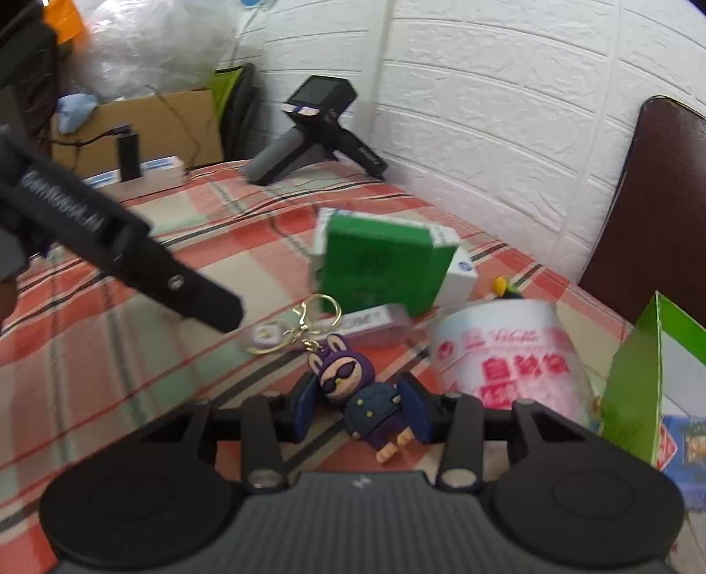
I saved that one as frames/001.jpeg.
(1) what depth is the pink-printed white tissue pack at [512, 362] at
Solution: 5.7 inches
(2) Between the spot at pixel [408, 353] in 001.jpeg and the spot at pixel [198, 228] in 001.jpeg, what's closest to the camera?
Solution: the spot at pixel [408, 353] in 001.jpeg
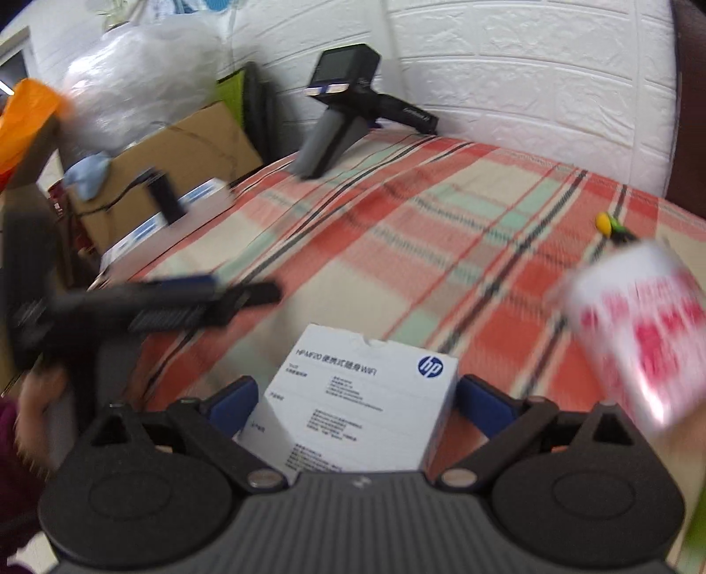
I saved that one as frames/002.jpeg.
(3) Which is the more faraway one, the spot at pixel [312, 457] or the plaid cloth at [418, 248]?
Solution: the plaid cloth at [418, 248]
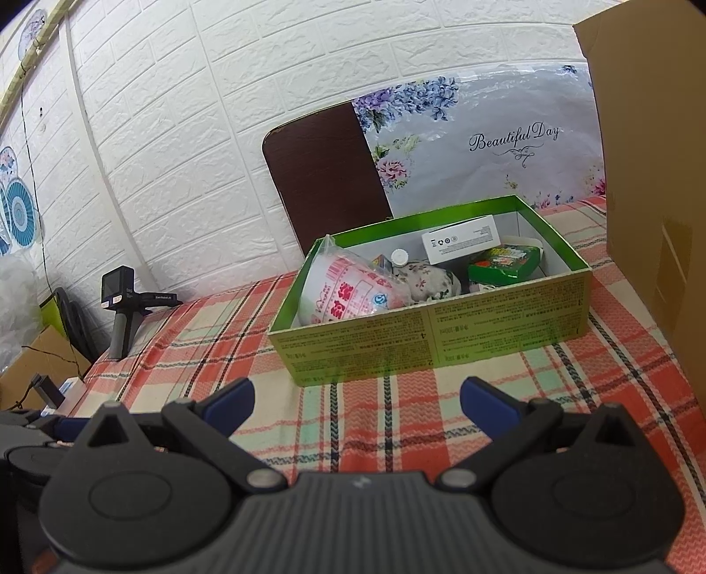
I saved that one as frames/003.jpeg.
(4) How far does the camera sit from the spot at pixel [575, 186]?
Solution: 18.4 inches
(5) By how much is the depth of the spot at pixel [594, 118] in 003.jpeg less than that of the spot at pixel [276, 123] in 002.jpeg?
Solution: 7.0 inches
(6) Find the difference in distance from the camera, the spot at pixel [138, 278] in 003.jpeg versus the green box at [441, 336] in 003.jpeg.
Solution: 14.6 inches
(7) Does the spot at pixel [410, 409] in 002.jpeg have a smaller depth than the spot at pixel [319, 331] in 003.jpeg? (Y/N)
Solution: Y
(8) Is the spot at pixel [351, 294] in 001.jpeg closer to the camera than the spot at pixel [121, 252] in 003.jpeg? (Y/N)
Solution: Y
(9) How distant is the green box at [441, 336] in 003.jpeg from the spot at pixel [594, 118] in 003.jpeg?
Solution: 20.3 inches
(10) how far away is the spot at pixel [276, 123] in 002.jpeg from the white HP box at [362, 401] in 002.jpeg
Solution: 25.1 inches
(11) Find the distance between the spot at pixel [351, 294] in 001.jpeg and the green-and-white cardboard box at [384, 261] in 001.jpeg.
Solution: 1.1 inches
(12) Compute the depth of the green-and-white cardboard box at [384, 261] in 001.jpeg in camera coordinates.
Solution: 7.1 inches
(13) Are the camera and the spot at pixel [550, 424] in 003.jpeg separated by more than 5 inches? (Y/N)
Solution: N
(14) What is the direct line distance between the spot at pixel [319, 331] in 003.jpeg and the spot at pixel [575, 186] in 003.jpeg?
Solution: 20.4 inches
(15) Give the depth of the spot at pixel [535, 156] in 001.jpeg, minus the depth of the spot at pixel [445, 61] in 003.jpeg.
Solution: -3.6 inches
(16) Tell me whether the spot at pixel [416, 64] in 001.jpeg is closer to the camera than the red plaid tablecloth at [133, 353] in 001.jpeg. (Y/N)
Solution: N
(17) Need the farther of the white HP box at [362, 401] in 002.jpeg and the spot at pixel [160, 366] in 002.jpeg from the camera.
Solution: the spot at pixel [160, 366] in 002.jpeg
